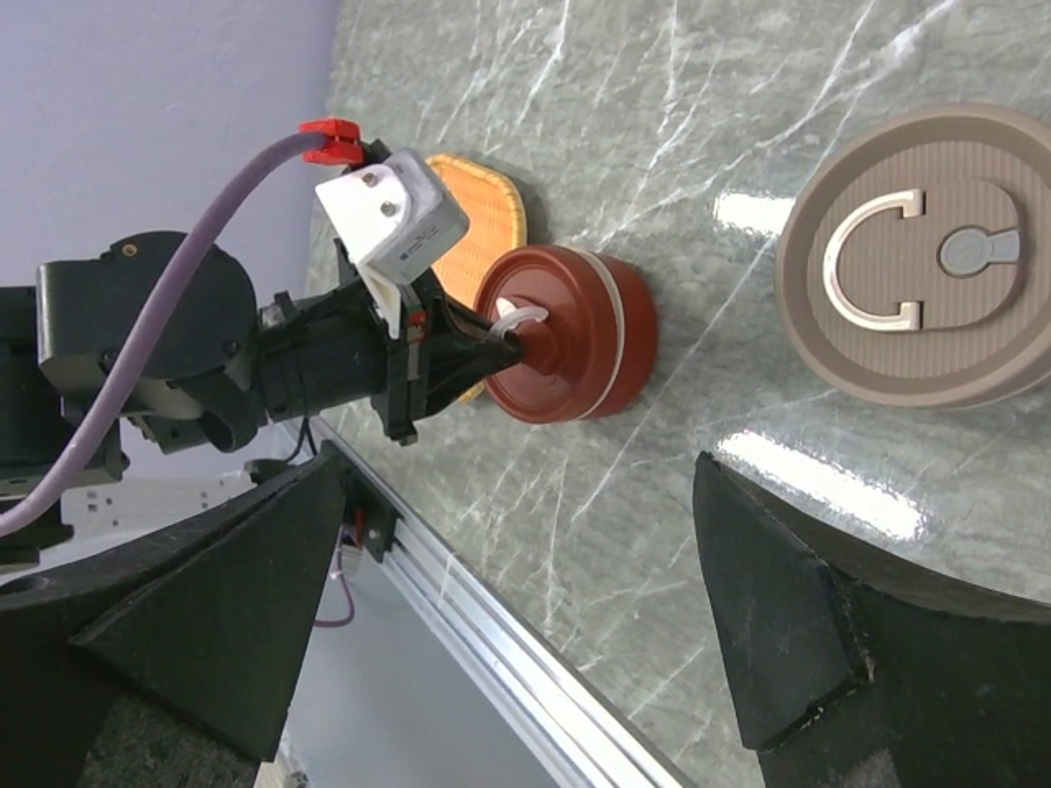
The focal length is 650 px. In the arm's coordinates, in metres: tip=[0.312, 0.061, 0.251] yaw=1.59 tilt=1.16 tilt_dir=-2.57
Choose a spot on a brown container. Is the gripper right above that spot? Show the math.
Brown container: at (585, 365)
Going straight down, the gripper lands at: (923, 435)
Offset right in the picture ≈ -0.158 m
Offset up in the picture ≈ 0.038 m
Picture right, in the arm's axes = (cos(yaw), sin(yaw)) = (cos(1.59), sin(1.59)) = (-0.019, 1.000)
Picture up, in the arm's axes = (-sin(yaw), cos(yaw)) = (-1.000, -0.019)
Move = offset right × picture right + offset up × picture up = -0.158 × (-0.019, 1.000) + 0.038 × (-1.000, -0.019) = (-0.035, -0.159) m
New position = tip + move = (0.312, 0.061) + (-0.035, -0.159) = (0.277, -0.098) m
Length of the move = √((-0.035)² + (-0.159)²) = 0.163 m
Lined up (within 0.02 m)? 0.163 ≥ 0.02, so no
